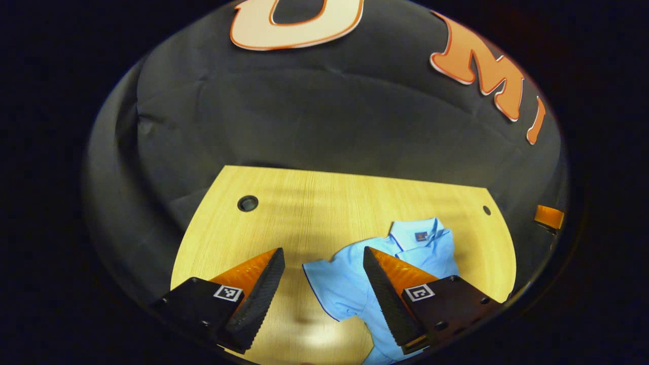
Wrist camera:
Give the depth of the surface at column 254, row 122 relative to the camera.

33.6 centimetres, roughly.

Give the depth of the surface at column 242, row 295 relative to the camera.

6.3 centimetres, roughly.

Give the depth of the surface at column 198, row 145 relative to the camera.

35.3 centimetres, roughly.

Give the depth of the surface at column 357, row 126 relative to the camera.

33.3 centimetres, roughly.

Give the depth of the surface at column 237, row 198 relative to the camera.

39.1 centimetres, roughly.

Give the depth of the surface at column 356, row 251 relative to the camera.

31.2 centimetres, roughly.

